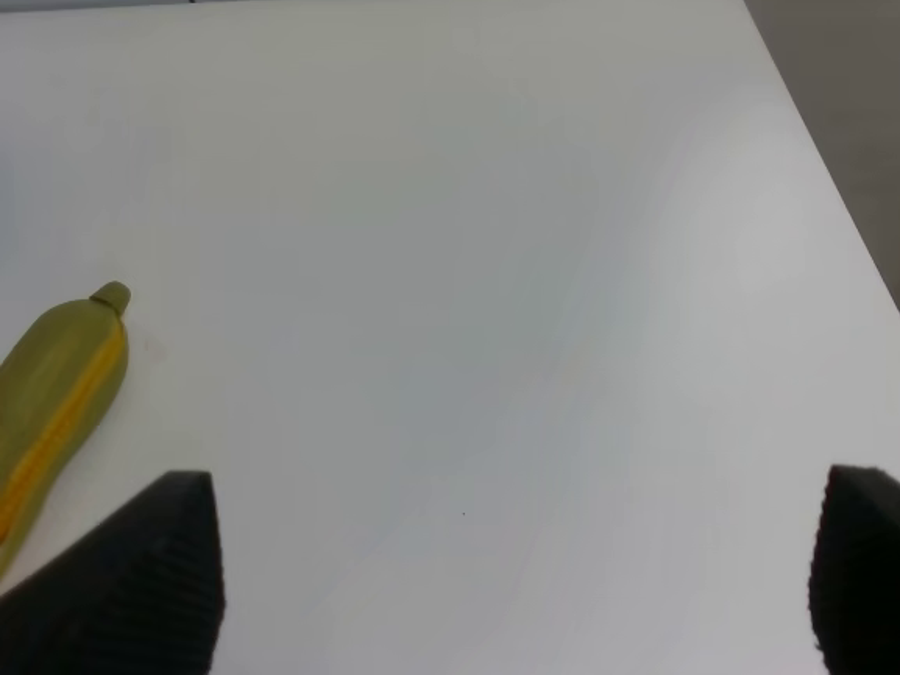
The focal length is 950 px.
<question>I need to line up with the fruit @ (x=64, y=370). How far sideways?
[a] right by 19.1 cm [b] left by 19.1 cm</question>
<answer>[b] left by 19.1 cm</answer>
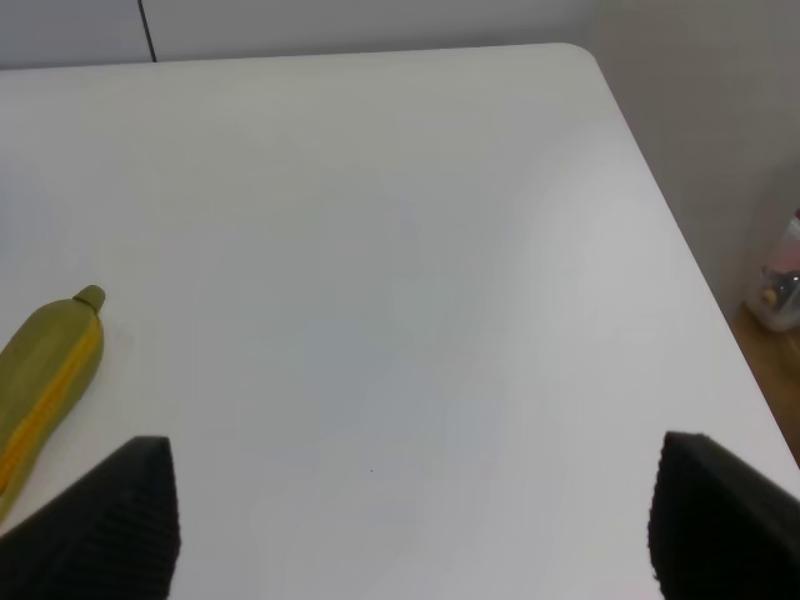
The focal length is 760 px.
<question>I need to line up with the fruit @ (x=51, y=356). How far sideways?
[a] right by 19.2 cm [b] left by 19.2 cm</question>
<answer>[b] left by 19.2 cm</answer>
